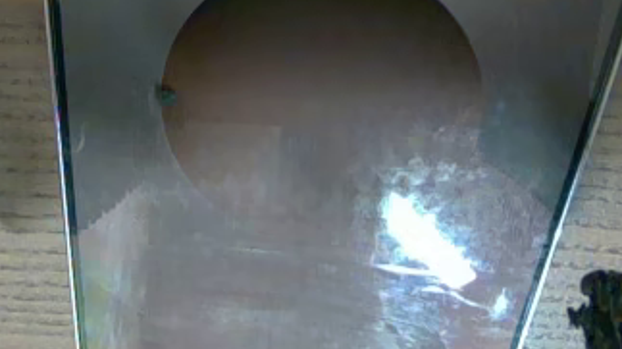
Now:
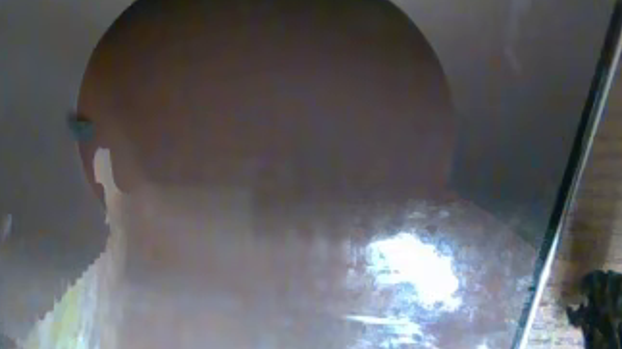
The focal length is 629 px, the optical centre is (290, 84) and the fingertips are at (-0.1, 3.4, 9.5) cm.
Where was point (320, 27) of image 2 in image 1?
[368, 15]
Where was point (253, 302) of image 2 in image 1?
[301, 249]
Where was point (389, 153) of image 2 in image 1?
[424, 125]
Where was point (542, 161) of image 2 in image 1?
[556, 135]
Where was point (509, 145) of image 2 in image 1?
[528, 120]
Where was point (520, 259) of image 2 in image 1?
[536, 219]
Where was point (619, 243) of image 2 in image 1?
out of view
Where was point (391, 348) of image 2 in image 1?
[421, 295]
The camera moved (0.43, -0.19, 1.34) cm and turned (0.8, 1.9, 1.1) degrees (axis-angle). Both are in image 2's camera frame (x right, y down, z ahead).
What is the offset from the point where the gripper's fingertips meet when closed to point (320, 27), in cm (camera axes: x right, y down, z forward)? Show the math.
In image 1: (368, 15)
Lens distortion: small
With the camera's turn undone = (368, 15) rotated by (-0.8, -1.9, -1.1) degrees = (346, 23)
Shift in x = 346 - 320 = 26 px
Pixels from centre = 346 - 290 = 56 px
Depth = (focal length * move right - pixels from centre * move ahead) / shift = (629 * 0.43 - 56 * 1.34) / 26 = (270.47 - 75.04) / 26 = 195.43 / 26 = 7.5 cm
Right of the camera = (x - centre x) * depth / focal length = (320 - 290) * 7.5 / 629 = 0.4 cm
Down from the camera = (y - centre y) * depth / focal length = (27 - 84) * 7.5 / 629 = -0.7 cm
From the fingertips = (right, down, depth) - fingertips = (0.4, -0.7, 7.5) - (-0.1, 3.4, 9.5) = (0.5, -4.1, -2.0) cm
Would closing now pinch that exact spot? no
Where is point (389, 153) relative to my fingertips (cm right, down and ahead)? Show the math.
In image 1: (424, 125)
Lens distortion: small
With the camera's turn undone = (424, 125) rotated by (-0.8, -1.9, -1.1) degrees = (403, 131)
Shift in y = 131 - 153 = -22 px
Pixels from centre = 131 - 84 = 47 px
Depth = (focal length * move down - pixels from centre * move ahead) / shift = (629 * (-0.19) - 47 * 1.34) / (-22) = (-119.51 - 62.98) / (-22) = -182.49 / (-22) = 8.3 cm
Right of the camera = (x - centre x) * depth / focal length = (389 - 290) * 8.3 / 629 = 1.3 cm
Down from the camera = (y - centre y) * depth / focal length = (153 - 84) * 8.3 / 629 = 0.9 cm
From the fingertips = (right, down, depth) - fingertips = (1.3, 0.9, 8.3) - (-0.1, 3.4, 9.5) = (1.4, -2.5, -1.2) cm
Would closing now pinch that exact spot? no
